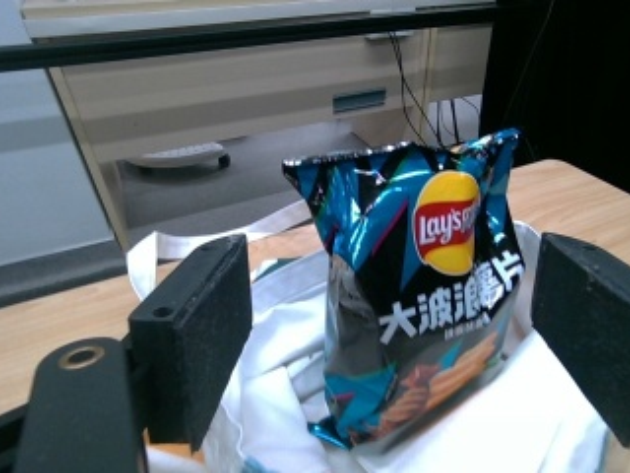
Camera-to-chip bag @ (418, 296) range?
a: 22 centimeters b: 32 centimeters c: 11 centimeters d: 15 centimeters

a

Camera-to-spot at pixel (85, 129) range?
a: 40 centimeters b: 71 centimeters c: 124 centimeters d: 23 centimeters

c

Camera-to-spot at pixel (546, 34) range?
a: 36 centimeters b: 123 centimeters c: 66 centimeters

b

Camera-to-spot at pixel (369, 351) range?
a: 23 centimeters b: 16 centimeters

a

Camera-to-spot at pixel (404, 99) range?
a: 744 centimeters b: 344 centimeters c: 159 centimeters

c

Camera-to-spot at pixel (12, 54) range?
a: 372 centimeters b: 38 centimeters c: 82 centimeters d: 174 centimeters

c

